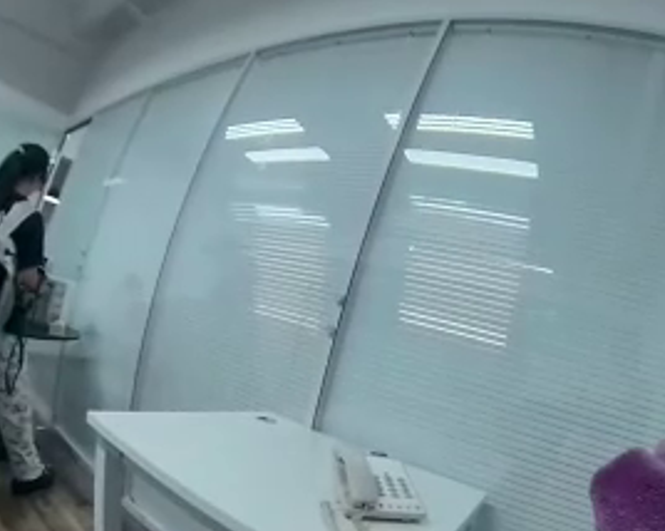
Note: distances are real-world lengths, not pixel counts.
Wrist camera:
The estimated distance from the point at <437, 174> to the point at <346, 388> is 75.4 cm.
The estimated distance from the point at <554, 219> to the point at <549, 197> is 7.7 cm.
The estimated distance from the point at <194, 365> to the point at <370, 423> is 86.7 cm.
The point at <549, 197> is at a depth of 100.3 cm.
The point at <346, 388> lies at roughly 117.9 cm from the camera.
Out of the point at <437, 174> and the point at <361, 80>, the one further from the camera is the point at <361, 80>.
